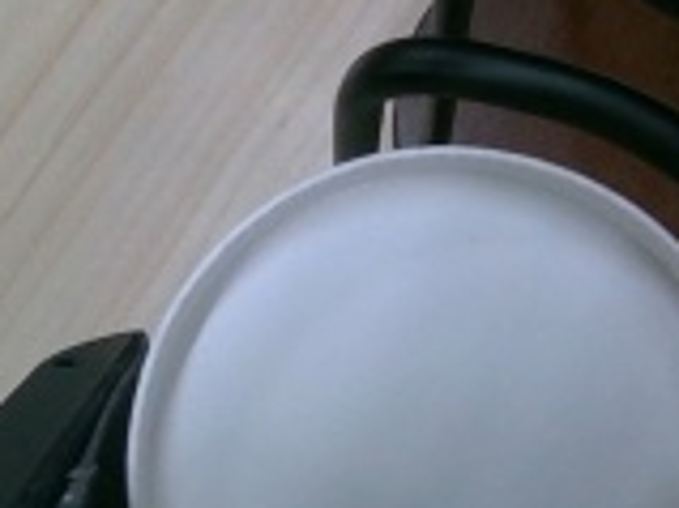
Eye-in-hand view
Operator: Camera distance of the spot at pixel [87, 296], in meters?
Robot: Approx. 0.228 m.
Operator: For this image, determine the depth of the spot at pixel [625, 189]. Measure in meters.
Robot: Approx. 0.222 m.
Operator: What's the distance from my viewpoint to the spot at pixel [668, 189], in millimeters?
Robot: Approx. 222 mm.
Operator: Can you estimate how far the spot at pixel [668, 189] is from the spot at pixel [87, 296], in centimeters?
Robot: Approx. 14.2 cm.
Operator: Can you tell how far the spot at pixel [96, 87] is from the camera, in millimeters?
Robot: Approx. 242 mm.
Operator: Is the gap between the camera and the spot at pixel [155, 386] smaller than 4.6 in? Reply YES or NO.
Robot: YES.
